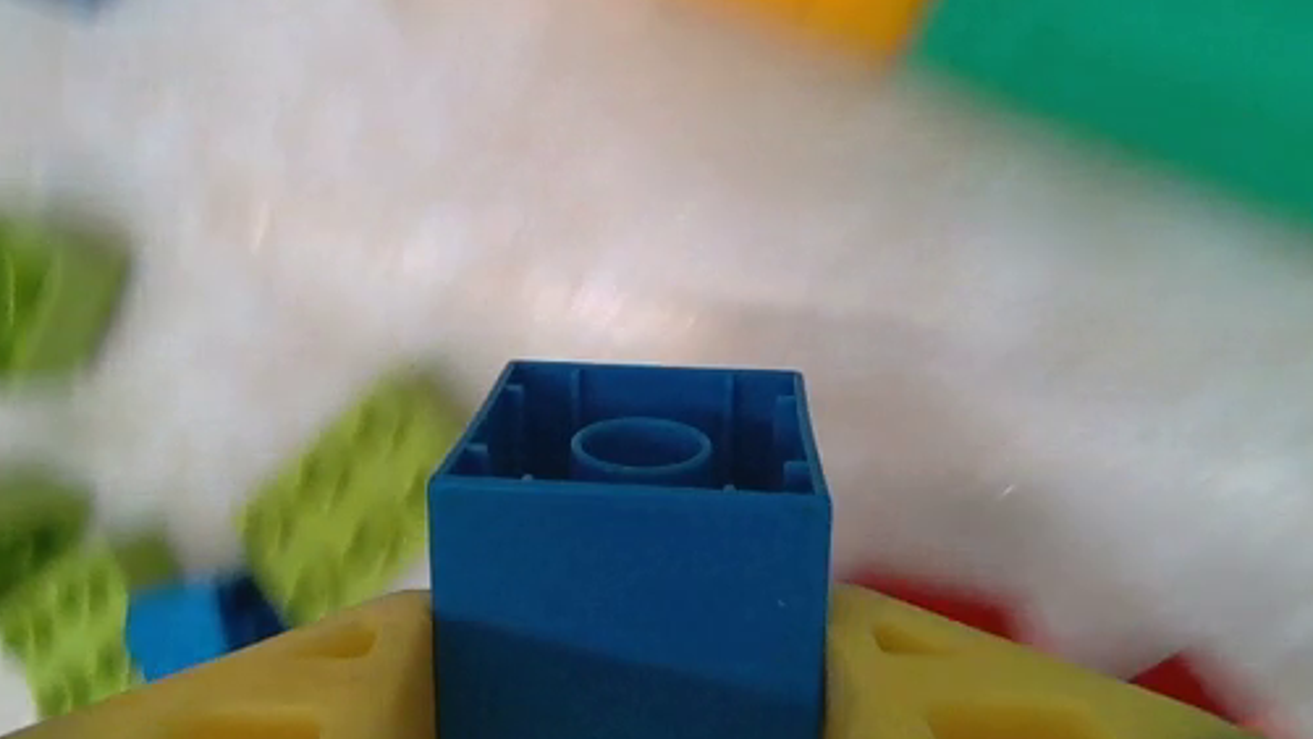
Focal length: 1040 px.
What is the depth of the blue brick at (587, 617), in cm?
8.3
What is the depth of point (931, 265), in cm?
19.8
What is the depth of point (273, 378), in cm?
22.7
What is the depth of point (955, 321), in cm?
19.7
